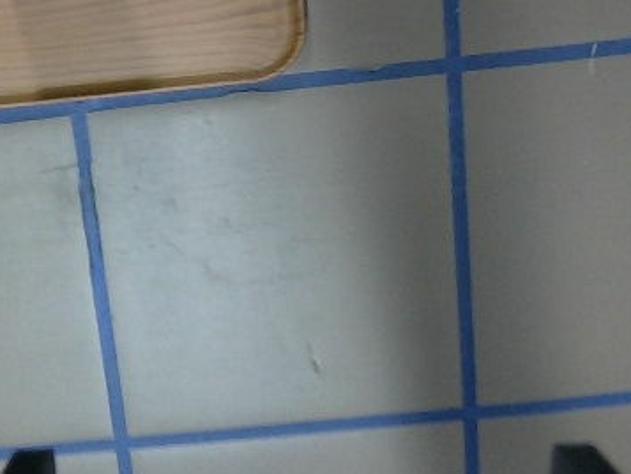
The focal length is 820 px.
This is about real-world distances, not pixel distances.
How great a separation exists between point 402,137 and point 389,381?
16.9 centimetres

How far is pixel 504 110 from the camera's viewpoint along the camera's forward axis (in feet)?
1.747

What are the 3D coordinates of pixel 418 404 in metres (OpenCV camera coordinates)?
(0.070, 0.114, 0.583)

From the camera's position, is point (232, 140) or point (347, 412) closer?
point (232, 140)

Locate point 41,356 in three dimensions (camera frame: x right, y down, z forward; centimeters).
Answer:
(-18.8, 8.2, 55.6)

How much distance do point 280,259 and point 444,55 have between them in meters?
0.170

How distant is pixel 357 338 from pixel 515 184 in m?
0.146

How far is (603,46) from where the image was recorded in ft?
1.726

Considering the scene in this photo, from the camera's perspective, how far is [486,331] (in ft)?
1.878

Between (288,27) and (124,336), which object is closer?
(288,27)

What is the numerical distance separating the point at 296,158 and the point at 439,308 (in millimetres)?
141

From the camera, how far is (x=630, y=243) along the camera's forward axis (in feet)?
1.845

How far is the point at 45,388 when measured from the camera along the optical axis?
0.563m

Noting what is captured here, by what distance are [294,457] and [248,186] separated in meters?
0.196

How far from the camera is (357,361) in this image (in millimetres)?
572

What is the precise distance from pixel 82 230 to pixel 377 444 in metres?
0.252

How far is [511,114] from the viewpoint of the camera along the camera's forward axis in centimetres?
53.4

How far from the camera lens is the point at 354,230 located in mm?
548

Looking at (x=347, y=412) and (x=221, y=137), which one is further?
(x=347, y=412)

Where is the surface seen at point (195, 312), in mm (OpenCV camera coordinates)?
(-82, 51, 555)

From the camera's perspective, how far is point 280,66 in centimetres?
51.3
